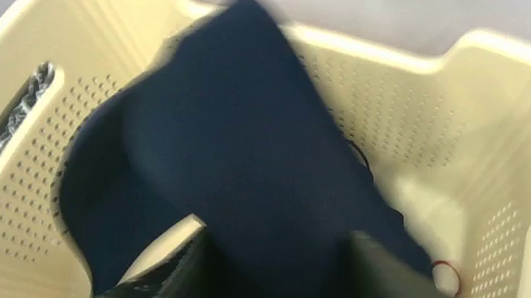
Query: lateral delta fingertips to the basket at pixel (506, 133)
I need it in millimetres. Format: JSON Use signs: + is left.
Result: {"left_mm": -142}
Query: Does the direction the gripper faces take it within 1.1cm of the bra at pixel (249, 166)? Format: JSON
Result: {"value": false}
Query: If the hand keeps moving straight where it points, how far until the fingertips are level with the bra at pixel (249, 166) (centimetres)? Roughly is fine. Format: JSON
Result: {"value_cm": 1}
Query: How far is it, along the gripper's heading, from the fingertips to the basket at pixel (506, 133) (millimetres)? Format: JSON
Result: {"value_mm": 121}
